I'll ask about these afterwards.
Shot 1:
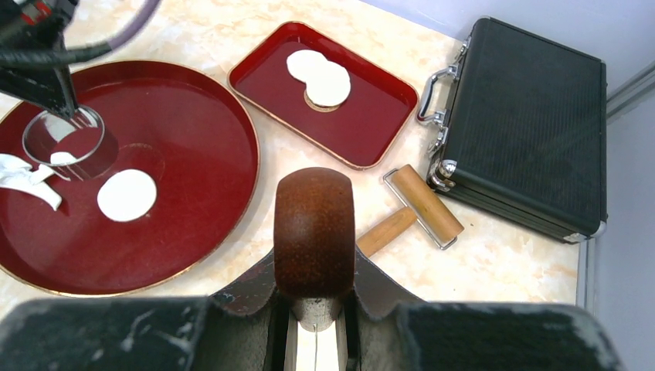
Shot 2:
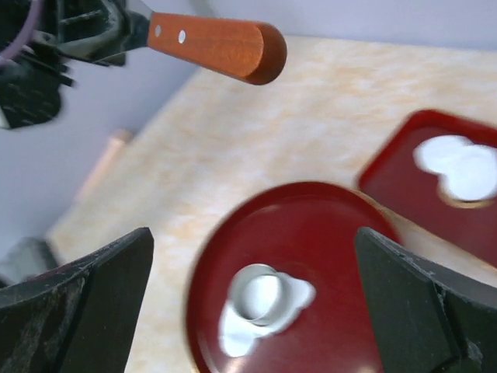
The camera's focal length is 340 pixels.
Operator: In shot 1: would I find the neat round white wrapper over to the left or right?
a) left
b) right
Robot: a) left
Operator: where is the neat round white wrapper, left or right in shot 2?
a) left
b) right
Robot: b) right
